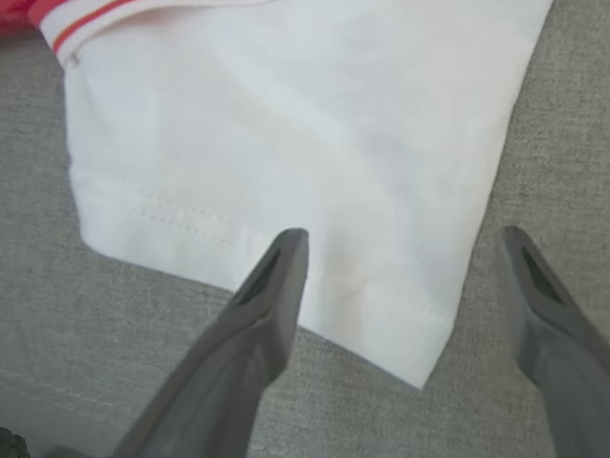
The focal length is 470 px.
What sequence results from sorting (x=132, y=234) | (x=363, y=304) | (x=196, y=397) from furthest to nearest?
(x=132, y=234)
(x=363, y=304)
(x=196, y=397)

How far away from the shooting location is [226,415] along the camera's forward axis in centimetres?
7.3

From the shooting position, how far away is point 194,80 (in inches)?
5.43

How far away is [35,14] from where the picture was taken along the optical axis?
0.147 meters

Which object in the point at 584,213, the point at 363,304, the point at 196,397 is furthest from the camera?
the point at 363,304

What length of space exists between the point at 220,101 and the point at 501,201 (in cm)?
8.1

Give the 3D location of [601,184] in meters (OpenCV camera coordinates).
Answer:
(0.070, -0.010, 0.100)

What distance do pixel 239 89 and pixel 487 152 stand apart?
0.228ft

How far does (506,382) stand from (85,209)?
0.125 metres

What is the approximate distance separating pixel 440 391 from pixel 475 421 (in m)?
0.011

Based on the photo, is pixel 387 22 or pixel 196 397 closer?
pixel 196 397

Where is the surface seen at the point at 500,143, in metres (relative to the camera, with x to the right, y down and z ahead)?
(0.048, -0.021, 0.110)

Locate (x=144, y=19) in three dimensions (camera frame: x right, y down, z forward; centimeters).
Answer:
(-4.4, -5.9, 14.1)

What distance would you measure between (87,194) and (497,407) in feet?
0.413

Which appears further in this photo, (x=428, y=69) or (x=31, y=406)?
(x=31, y=406)

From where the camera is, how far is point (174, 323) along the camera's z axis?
151 millimetres

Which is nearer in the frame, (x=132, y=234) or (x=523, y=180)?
(x=523, y=180)

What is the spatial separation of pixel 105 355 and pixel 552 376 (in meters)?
0.133

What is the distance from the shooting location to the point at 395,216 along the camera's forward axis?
0.390ft

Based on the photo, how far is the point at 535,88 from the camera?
108 millimetres

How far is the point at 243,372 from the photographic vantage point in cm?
7.9

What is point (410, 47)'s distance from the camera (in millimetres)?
114

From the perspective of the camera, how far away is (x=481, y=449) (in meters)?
0.114
